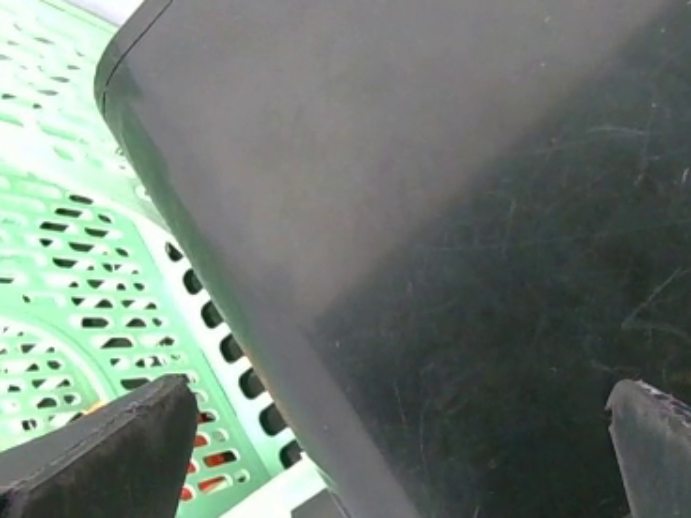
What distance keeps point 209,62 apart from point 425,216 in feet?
0.258

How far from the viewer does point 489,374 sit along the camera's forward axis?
16.2 cm

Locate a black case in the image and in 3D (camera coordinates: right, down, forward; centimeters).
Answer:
(562, 184), at (4.8, -1.6, 15.8)

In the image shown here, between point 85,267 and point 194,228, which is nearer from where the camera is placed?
point 194,228

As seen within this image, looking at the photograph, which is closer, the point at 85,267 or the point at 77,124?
the point at 77,124

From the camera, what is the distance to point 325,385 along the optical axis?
7.28 inches

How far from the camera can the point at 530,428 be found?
0.156 m

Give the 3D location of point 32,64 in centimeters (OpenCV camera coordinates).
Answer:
(-13.0, -8.1, 32.3)

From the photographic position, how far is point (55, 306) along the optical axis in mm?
365

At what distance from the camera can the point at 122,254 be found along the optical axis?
0.440 meters

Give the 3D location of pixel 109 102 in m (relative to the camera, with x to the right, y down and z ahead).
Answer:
(-0.069, -0.046, 0.226)

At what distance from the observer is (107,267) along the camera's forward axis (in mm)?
425

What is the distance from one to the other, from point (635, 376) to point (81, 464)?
0.105 m

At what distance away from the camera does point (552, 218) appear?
0.159 meters

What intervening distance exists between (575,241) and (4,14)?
282 mm

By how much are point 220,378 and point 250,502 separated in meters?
0.121

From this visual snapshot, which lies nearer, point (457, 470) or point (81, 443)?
point (81, 443)

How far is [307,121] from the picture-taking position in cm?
19.3
